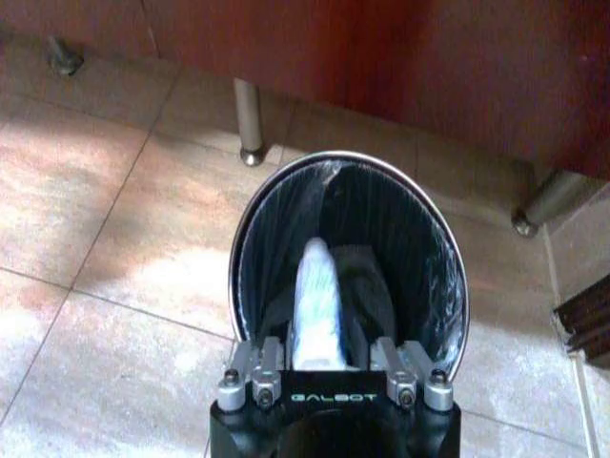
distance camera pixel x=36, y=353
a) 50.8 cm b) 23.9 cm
a
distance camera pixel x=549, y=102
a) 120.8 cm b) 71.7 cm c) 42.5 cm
c
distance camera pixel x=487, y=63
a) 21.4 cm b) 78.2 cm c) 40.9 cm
c
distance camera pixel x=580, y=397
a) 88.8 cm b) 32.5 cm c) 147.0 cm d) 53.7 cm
d
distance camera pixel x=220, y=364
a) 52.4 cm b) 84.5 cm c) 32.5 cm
a
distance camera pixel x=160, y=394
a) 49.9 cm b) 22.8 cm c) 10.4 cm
a
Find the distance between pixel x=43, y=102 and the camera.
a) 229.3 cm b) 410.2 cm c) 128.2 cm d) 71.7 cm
d
